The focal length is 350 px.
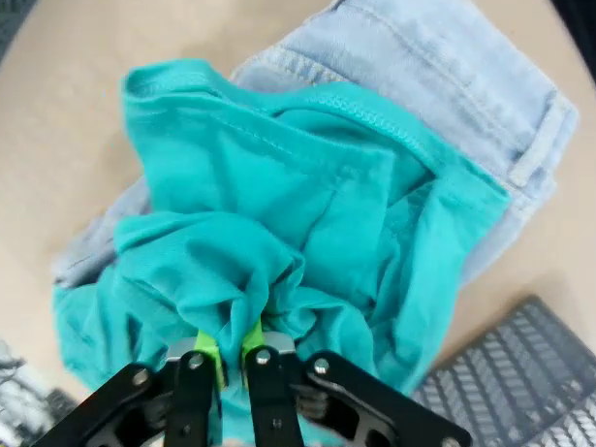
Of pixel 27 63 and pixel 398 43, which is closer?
pixel 398 43

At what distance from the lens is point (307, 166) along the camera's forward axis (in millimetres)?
137

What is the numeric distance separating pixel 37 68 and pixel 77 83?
42 mm

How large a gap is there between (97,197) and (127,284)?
0.140 metres

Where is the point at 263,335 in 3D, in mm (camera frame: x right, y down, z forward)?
(-12, 38, 116)

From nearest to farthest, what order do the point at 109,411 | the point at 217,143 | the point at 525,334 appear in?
the point at 109,411 < the point at 217,143 < the point at 525,334

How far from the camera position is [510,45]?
0.477ft

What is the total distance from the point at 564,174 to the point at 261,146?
0.239 metres

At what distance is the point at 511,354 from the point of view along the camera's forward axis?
24.2 cm

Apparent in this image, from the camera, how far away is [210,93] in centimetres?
12.9

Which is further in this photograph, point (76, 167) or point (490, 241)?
point (76, 167)

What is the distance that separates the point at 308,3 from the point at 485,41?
0.332 feet

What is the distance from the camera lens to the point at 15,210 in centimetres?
23.1

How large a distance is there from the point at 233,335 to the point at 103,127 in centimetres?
17.9

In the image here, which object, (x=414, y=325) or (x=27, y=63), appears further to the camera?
(x=27, y=63)

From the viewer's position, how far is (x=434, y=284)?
0.532 ft

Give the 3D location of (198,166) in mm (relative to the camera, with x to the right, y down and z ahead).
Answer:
(-40, -23, 137)

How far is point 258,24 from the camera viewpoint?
0.600 feet

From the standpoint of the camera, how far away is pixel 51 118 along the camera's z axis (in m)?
0.202

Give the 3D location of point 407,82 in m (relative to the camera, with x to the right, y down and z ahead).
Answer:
(0.051, -0.066, 0.151)

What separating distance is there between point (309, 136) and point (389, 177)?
3.8 cm

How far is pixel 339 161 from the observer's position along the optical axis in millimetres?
138

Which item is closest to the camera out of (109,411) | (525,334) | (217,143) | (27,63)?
(109,411)
